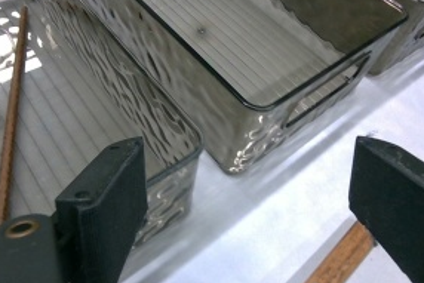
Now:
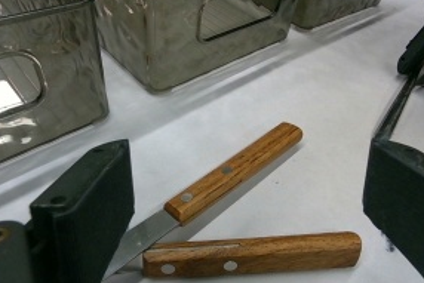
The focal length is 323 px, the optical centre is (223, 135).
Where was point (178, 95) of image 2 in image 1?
[253, 174]
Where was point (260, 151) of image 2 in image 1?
[344, 263]
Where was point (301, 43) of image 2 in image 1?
[370, 94]
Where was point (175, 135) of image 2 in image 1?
[256, 230]
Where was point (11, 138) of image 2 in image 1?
hidden
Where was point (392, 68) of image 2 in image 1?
out of view
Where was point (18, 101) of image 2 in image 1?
hidden
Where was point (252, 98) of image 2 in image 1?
[326, 176]
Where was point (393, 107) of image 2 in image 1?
out of view
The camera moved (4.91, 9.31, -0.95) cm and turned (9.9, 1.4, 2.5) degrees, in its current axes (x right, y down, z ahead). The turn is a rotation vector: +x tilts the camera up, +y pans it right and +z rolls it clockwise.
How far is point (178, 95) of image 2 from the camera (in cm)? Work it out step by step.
In image 1: (253, 174)
Lens distortion: small
Without the rotation = (253, 174) rotated by (-9.9, -1.4, -2.5) degrees = (249, 231)
Disparity in y = 231 - 95 = 136 px
Pixels from centre = 231 - 135 = 96 px
Depth = (focal length * move down - pixels from centre * move ahead) / disparity = (323 * 9.31 - 96 * (-0.95)) / 136 = (3007.13 - (-91.2)) / 136 = 3098.33 / 136 = 22.8 cm
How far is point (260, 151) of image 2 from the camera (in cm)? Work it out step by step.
In image 1: (344, 263)
Lens distortion: small
Without the rotation = (344, 263) rotated by (-9.9, -1.4, -2.5) degrees = (352, 325)
Disparity in y = 325 - 151 = 174 px
Pixels from centre = 325 - 135 = 190 px
Depth = (focal length * move down - pixels from centre * move ahead) / disparity = (323 * 9.31 - 190 * (-0.95)) / 174 = (3007.13 - (-180.5)) / 174 = 3187.63 / 174 = 18.3 cm
